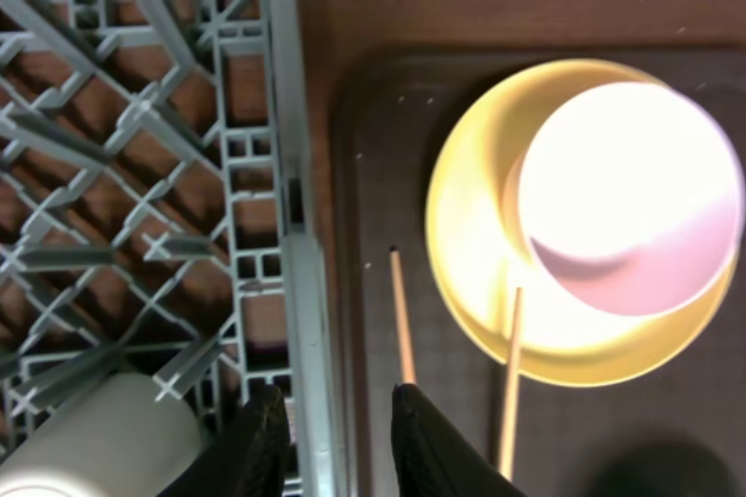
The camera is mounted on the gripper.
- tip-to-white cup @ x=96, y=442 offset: Left: 9.1 centimetres; down: 7.0 centimetres; forward: 5.0 centimetres
